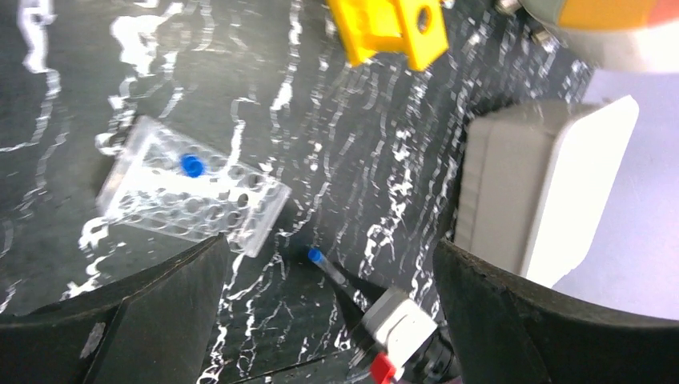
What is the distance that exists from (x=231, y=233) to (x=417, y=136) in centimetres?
27.0

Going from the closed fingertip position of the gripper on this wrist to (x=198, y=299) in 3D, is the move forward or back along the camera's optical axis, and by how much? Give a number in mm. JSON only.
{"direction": "back", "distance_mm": 41}

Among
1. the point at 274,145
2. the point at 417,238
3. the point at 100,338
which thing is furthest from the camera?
the point at 417,238

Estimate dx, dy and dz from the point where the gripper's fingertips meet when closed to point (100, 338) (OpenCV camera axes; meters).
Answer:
(-0.041, 0.009, -0.086)

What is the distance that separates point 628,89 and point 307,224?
2.506 ft

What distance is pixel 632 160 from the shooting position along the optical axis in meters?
0.704

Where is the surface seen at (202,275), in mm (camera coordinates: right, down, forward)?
(-43, 26, 113)

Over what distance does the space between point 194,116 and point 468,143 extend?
0.403m

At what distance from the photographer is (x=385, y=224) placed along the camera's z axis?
0.488 meters

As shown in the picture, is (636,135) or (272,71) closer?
(272,71)

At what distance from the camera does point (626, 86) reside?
71.7 cm

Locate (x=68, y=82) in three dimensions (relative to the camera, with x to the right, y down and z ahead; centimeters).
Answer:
(-17.6, -7.5, 22.6)

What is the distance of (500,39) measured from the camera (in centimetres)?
49.4

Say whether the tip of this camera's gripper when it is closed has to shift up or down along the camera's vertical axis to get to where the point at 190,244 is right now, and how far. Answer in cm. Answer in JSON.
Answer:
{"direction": "down", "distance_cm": 2.8}

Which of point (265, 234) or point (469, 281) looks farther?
point (265, 234)

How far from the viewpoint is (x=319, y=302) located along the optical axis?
0.463 meters

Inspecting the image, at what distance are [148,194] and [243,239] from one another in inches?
3.98

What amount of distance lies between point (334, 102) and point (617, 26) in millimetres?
300

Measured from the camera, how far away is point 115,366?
0.068 meters

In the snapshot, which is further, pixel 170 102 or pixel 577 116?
pixel 577 116

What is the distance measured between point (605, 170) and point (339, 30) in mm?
456

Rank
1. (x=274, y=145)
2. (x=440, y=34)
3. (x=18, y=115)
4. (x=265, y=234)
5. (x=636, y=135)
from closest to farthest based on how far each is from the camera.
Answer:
(x=18, y=115) < (x=440, y=34) < (x=274, y=145) < (x=265, y=234) < (x=636, y=135)

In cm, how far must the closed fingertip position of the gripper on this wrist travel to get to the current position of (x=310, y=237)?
26.4

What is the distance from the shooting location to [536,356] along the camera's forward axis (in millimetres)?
67

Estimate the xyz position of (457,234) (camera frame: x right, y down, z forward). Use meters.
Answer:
(0.216, 0.068, 0.600)

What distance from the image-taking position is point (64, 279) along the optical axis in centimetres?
26.7

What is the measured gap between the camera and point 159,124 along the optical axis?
0.882 ft
